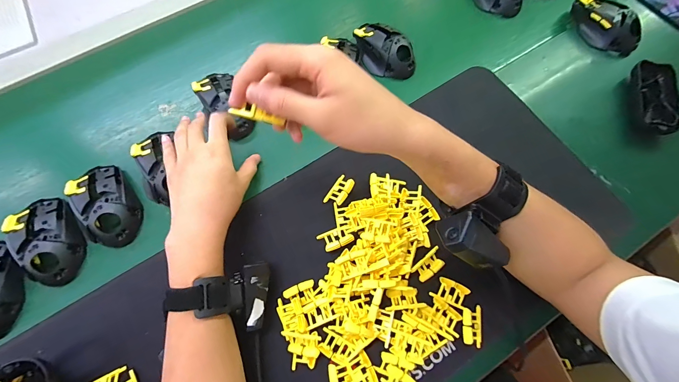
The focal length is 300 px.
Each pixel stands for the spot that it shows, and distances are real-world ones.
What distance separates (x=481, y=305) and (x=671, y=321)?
0.527 ft

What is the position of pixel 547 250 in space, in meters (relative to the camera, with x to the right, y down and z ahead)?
(0.190, 0.054, 0.272)

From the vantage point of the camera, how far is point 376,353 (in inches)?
12.98

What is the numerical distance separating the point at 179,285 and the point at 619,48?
2.243ft

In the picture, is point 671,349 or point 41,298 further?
point 41,298

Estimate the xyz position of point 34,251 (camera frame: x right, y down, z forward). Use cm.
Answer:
(-35.9, 7.1, 35.1)

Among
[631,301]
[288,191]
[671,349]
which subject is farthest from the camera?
[288,191]

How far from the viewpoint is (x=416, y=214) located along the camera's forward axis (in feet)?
1.197

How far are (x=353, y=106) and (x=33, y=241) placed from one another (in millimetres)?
417

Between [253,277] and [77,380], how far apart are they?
0.222m

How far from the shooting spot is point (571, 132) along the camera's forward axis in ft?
1.330

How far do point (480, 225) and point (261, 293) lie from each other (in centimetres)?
23.1

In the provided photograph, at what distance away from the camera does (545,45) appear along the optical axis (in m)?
0.465

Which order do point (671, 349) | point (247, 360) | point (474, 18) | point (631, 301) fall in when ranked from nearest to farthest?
point (671, 349) → point (631, 301) → point (247, 360) → point (474, 18)

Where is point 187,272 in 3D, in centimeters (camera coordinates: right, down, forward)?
(-14.3, 7.7, 28.1)

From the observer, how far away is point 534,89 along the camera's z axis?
444 mm

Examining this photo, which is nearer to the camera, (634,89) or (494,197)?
(494,197)

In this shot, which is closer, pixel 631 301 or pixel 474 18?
pixel 631 301

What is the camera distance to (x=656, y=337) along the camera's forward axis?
204 mm

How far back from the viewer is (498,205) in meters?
0.258

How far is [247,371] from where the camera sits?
0.311 metres

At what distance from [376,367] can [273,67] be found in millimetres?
316

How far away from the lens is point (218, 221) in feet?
1.018
